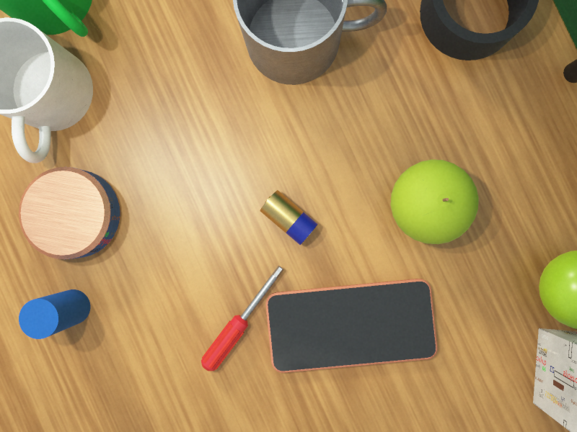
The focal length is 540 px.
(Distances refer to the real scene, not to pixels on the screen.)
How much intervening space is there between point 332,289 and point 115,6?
34.7 cm

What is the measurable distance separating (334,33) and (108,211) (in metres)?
0.253

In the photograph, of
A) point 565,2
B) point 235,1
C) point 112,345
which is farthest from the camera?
point 565,2

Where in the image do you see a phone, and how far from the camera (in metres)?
(351, 325), 0.505 metres

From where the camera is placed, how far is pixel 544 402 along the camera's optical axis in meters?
0.482

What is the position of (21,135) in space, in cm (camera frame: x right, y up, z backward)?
(-22.6, 6.9, -45.6)

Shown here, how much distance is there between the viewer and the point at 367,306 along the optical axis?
19.88 inches

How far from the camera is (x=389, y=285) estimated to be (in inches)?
19.88

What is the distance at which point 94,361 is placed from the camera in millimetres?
520

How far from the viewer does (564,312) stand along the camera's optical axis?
459mm

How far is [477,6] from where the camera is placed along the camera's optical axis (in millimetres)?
516

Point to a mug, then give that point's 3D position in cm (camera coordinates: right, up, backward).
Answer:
(30,80), at (-25.1, 13.2, -52.3)

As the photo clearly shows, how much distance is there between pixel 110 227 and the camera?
0.498m

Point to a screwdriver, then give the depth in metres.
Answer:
[234, 329], 0.500 metres

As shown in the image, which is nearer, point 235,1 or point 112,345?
point 235,1

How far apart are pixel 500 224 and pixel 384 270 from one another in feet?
0.389

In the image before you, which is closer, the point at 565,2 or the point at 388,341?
the point at 388,341

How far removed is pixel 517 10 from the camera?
492 mm

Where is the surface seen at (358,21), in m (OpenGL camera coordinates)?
(0.064, 0.177, -0.490)

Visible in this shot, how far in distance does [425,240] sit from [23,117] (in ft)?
1.185
